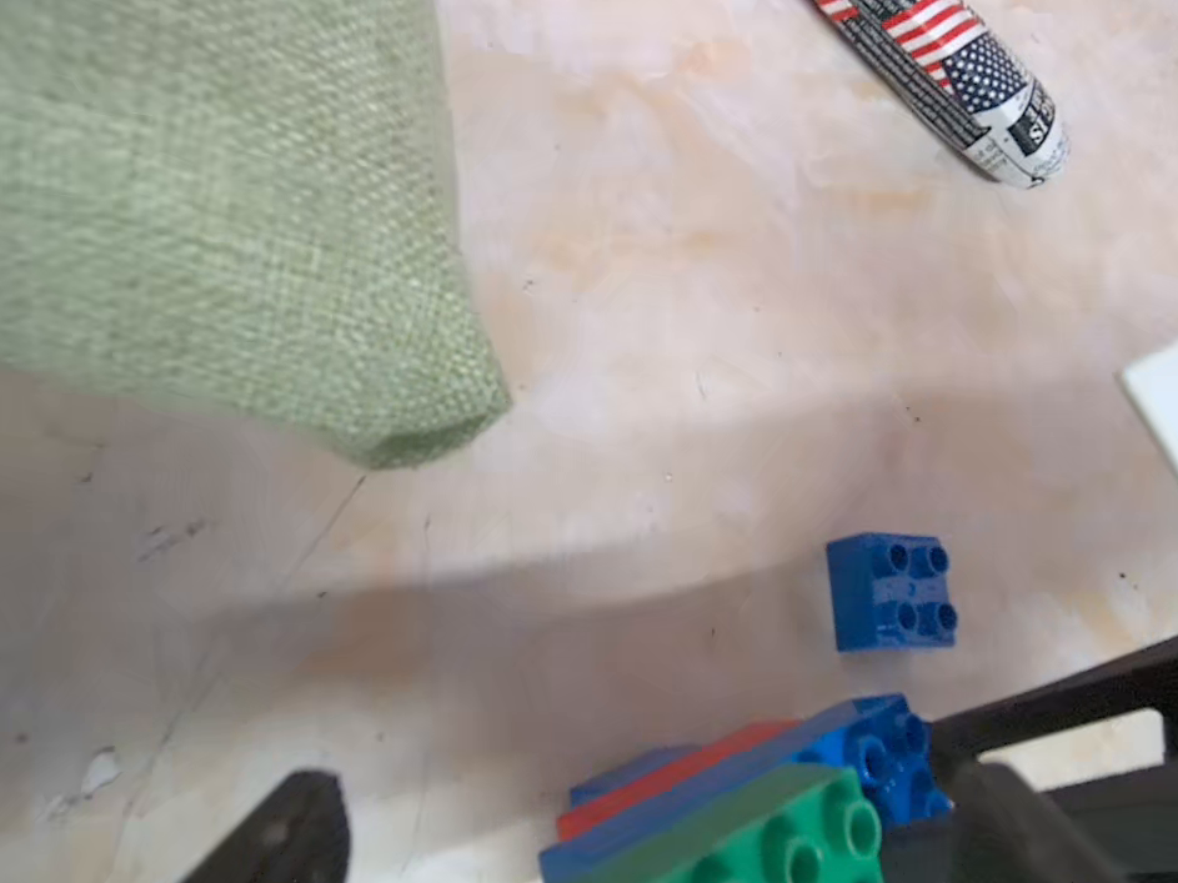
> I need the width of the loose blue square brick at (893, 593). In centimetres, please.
Side to side, the width of the loose blue square brick at (893, 593) is about 3.6 centimetres.
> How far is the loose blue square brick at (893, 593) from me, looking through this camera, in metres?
Measured from the camera, the loose blue square brick at (893, 593) is 0.254 metres away.
